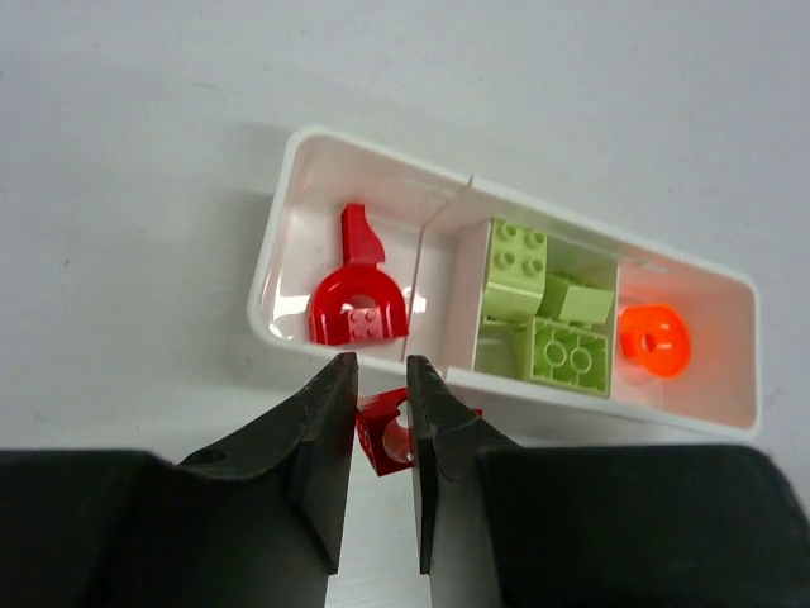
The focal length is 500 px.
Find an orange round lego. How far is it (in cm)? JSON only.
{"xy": [653, 335], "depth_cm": 31.3}
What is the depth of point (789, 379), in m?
0.39
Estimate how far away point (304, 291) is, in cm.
25.9
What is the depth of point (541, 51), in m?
0.35
